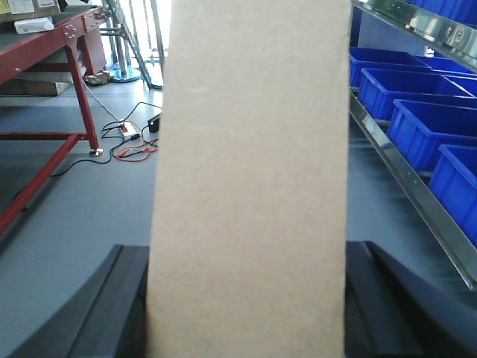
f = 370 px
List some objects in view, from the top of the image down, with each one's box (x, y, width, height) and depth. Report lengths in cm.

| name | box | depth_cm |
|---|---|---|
| metal shelf rack | [351, 0, 126, 72] | 114.5 |
| red metal workbench | [0, 6, 105, 229] | 201.0 |
| white box | [14, 16, 40, 18] | 171.2 |
| blue plastic bin | [350, 47, 82, 40] | 242.1 |
| blue plastic bin | [358, 69, 119, 51] | 186.4 |
| blue plastic bin | [446, 76, 31, 20] | 208.4 |
| metal shelf rack | [350, 90, 127, 200] | 114.2 |
| blue plastic bin | [387, 101, 90, 71] | 147.6 |
| white power strip | [120, 122, 19, 17] | 250.5 |
| blue plastic bin | [429, 145, 48, 102] | 123.9 |

